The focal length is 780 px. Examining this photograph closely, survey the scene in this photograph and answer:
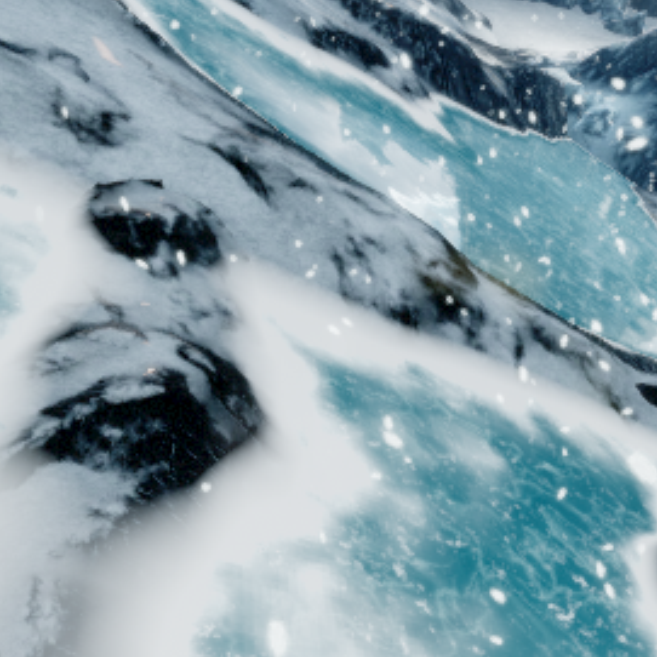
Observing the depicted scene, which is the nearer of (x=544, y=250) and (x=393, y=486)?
(x=393, y=486)

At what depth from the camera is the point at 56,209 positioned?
561cm

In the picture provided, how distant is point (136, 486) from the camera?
12.2 feet

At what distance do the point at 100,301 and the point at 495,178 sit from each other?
11.6 meters

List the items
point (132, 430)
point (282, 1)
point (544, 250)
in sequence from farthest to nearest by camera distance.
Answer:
point (282, 1) → point (544, 250) → point (132, 430)

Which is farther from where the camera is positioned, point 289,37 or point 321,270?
point 289,37

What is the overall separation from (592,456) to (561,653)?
2785 millimetres

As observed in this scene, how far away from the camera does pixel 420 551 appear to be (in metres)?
4.94

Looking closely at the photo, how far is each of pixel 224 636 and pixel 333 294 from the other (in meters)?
3.45

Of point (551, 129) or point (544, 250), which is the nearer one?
point (544, 250)

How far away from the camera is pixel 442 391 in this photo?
662 cm

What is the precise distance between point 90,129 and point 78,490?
345 cm

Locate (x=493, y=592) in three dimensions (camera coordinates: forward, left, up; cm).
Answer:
(500, -113, -180)

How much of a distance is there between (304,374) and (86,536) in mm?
2478

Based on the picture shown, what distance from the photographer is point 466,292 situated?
779 cm

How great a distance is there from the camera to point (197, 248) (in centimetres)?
586

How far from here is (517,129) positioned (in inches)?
797

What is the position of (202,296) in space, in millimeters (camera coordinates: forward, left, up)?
(5391, 792, 177)

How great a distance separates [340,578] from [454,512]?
1.39 meters

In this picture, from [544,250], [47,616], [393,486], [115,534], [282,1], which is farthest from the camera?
[282,1]

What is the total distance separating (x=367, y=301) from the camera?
6759 mm

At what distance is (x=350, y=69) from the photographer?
1421 cm

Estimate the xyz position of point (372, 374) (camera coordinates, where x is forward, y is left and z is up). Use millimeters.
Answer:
(6261, -380, -390)
